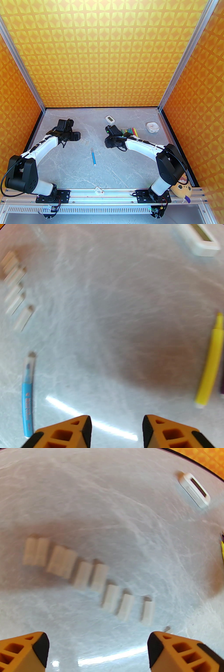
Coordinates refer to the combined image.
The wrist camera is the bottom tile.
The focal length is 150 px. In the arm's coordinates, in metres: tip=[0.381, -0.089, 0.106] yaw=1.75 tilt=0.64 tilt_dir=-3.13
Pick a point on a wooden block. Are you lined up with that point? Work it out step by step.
Wooden block: at (86, 577)
Going straight down, the gripper lands at: (78, 611)
Error right in the picture ≈ 0.011 m
Error up in the picture ≈ 0.047 m
Picture right, in the arm's axes = (cos(yaw), sin(yaw)) = (cos(1.75), sin(1.75)) = (-0.178, 0.984)
Picture up, in the arm's axes = (-sin(yaw), cos(yaw)) = (-0.984, -0.178)
Move = error right × picture right + error up × picture up = 0.011 × (-0.178, 0.984) + 0.047 × (-0.984, -0.178) = (-0.048, 0.002) m
New position = tip + move = (0.381, -0.089) + (-0.048, 0.002) = (0.333, -0.087) m
Length of the move = √((-0.048)² + 0.002²) = 0.048 m
Lined up (within 0.02 m)? 0.048 ≥ 0.02, so no
